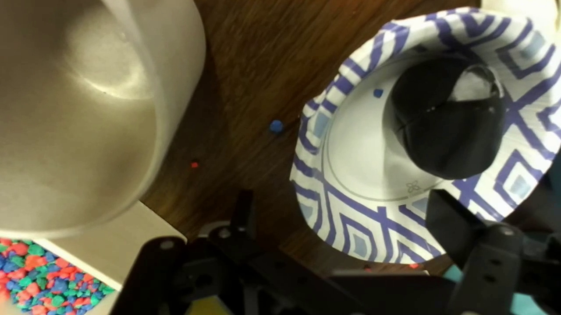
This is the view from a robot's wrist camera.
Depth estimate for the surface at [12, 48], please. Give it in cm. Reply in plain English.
The distance between the lens and the surface at [12, 48] is 13.6 cm.
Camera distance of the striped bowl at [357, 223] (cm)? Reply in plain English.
From the lens, the striped bowl at [357, 223] is about 21.0 cm away.
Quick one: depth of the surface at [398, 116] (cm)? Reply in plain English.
From the lens, the surface at [398, 116] is about 17.4 cm away.
